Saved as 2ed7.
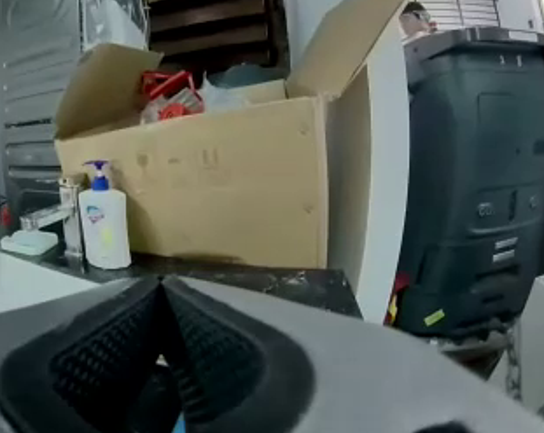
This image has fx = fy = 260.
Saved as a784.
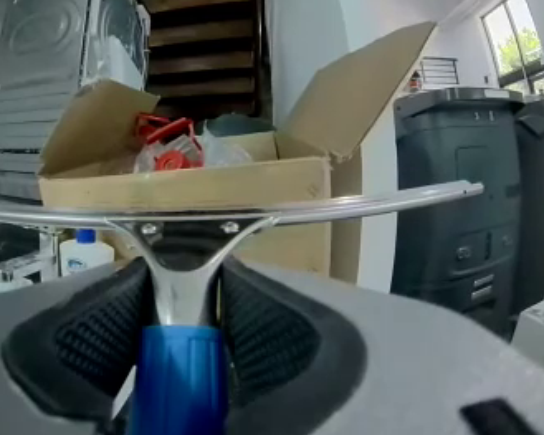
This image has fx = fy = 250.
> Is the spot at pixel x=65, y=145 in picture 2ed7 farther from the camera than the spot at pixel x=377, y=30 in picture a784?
no
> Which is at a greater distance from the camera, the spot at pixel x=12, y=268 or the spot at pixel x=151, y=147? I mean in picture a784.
the spot at pixel x=151, y=147
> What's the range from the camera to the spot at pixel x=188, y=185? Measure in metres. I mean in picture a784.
0.338 m
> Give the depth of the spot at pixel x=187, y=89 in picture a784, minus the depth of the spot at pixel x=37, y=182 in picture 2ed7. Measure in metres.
1.265 m
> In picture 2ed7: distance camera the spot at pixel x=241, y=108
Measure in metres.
0.357 m
